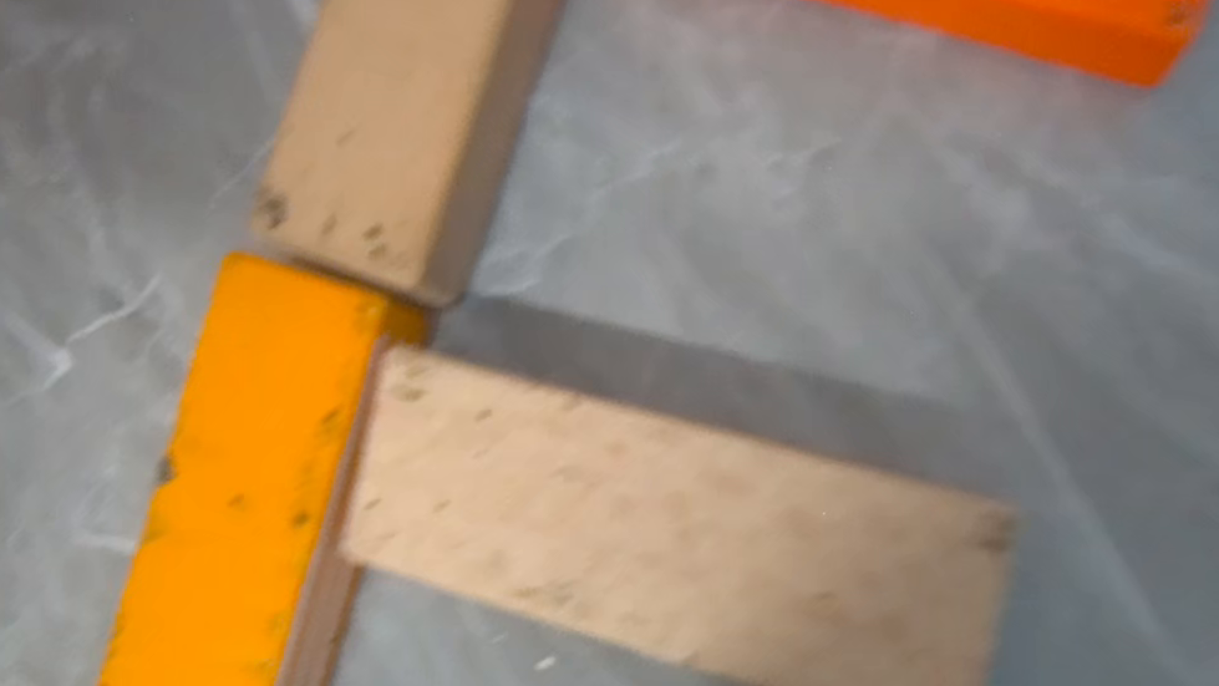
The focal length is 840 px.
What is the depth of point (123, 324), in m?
0.143
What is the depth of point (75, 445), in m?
0.144
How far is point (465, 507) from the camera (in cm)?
11.5
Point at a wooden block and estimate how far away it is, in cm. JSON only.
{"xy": [807, 575], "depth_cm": 10.7}
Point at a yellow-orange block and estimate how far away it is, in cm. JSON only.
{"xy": [243, 580], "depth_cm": 12.1}
